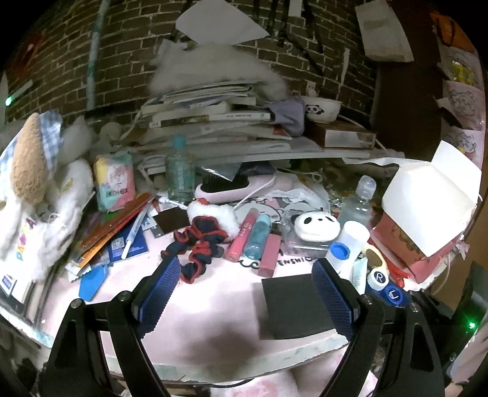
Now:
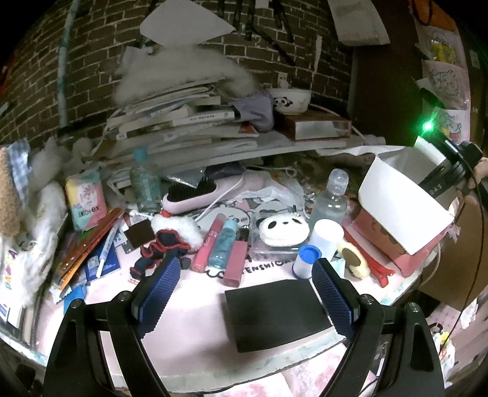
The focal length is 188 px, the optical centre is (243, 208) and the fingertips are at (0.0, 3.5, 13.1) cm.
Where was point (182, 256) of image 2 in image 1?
[216, 244]
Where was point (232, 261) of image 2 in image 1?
[267, 253]
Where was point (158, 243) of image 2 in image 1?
[195, 229]
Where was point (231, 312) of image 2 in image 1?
[266, 299]
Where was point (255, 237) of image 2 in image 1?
[287, 233]
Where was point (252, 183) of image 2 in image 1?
[282, 184]
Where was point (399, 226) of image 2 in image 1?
[418, 232]
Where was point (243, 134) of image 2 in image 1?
[277, 136]
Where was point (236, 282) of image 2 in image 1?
[270, 272]
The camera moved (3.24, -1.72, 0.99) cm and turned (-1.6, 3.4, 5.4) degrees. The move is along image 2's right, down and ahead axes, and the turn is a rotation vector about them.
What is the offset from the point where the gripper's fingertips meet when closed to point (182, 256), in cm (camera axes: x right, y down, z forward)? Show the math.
Match in image 1: (216, 244)
Lens distortion: too large to triangulate
Depth by eye ≈ 20.9 cm
Right of the camera ≈ -7.3 cm
Down from the camera ≈ 5.7 cm
Offset = (right, down, depth) - fingertips = (-7.3, 5.7, 20.9) - (0.0, 3.5, 13.1) = (-7.3, 2.2, 7.8) cm
Between the fingers? no
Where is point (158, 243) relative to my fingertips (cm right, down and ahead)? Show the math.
Match in image 1: (195, 229)
Lens distortion: too large to triangulate
Depth by eye ≈ 20.3 cm
Right of the camera ≈ -10.0 cm
Down from the camera ≈ 4.2 cm
Offset = (right, down, depth) - fingertips = (-10.0, 4.2, 20.3) - (0.0, 3.5, 13.1) = (-10.0, 0.7, 7.2) cm
Between the fingers? no
